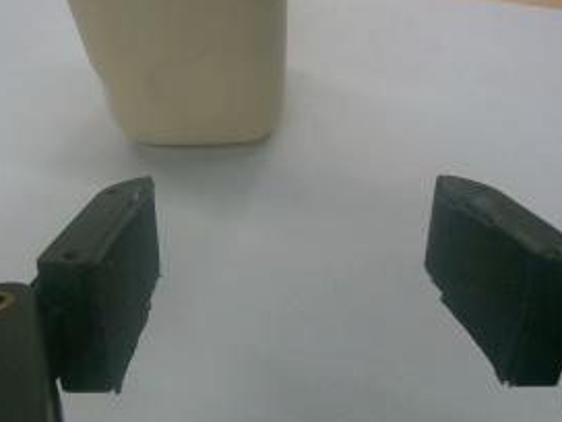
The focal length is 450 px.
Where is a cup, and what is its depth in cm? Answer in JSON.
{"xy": [180, 21], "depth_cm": 16.8}
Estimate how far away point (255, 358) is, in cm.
16.1
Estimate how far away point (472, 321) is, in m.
0.086
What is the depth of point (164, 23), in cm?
16.8
